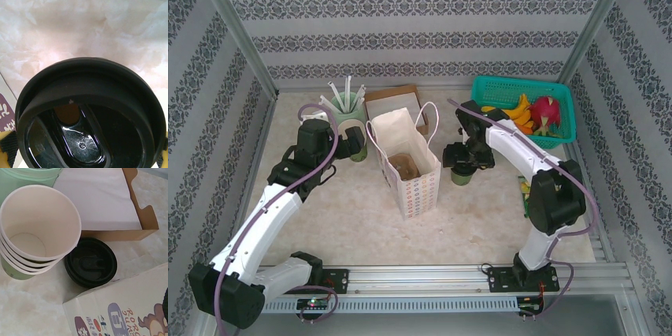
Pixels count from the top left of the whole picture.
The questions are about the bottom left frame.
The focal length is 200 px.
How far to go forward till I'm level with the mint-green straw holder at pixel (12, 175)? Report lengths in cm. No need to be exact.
about 18cm
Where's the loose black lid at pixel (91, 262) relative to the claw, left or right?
right
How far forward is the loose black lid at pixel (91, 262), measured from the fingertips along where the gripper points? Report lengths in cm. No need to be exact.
about 22cm
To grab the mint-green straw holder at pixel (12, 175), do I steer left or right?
left
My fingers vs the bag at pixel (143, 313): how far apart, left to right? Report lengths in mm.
right: 67mm
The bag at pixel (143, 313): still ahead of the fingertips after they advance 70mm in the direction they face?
no
